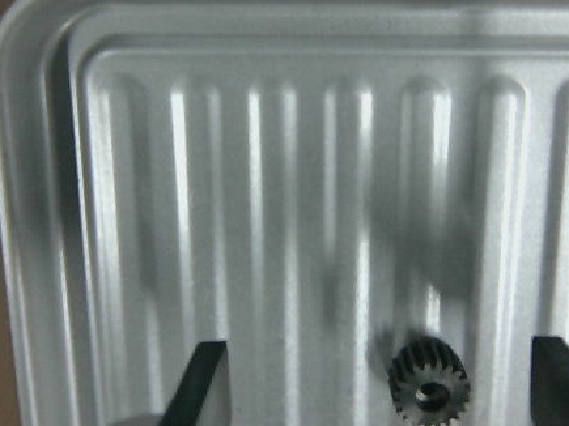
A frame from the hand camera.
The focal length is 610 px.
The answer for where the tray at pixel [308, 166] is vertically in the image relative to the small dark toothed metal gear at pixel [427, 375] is up.
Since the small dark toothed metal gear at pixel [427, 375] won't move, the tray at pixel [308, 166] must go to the right in the image to meet it.
